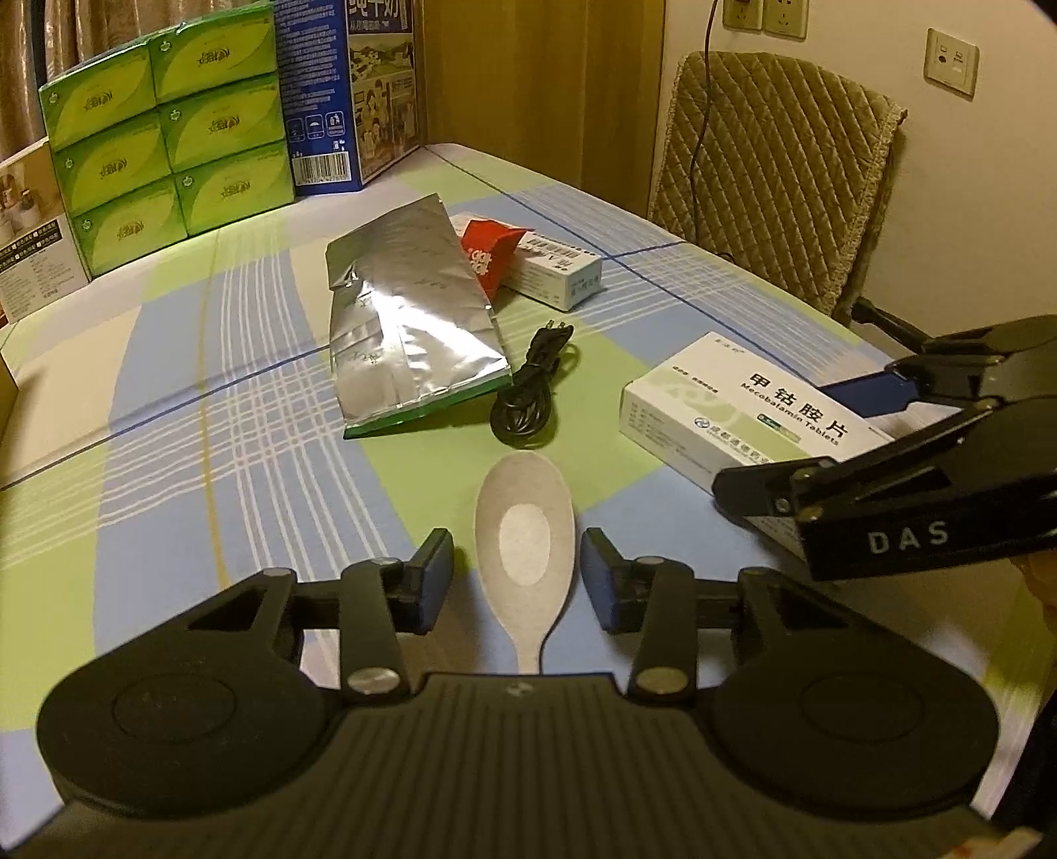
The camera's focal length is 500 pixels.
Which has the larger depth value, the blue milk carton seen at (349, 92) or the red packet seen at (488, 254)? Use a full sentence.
Checking the blue milk carton seen at (349, 92) against the red packet seen at (488, 254), the farther from the camera turns out to be the blue milk carton.

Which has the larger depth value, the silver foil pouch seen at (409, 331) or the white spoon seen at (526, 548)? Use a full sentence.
Checking the silver foil pouch seen at (409, 331) against the white spoon seen at (526, 548), the farther from the camera turns out to be the silver foil pouch.

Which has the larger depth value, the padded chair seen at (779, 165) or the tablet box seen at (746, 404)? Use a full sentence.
Checking the padded chair seen at (779, 165) against the tablet box seen at (746, 404), the farther from the camera turns out to be the padded chair.

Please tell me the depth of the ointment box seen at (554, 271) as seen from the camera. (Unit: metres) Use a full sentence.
From the lens, the ointment box seen at (554, 271) is about 0.28 m away.

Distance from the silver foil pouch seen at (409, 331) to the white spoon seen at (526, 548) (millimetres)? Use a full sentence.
The 3D distance between the white spoon seen at (526, 548) and the silver foil pouch seen at (409, 331) comes to 120 mm.

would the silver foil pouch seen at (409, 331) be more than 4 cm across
Yes.

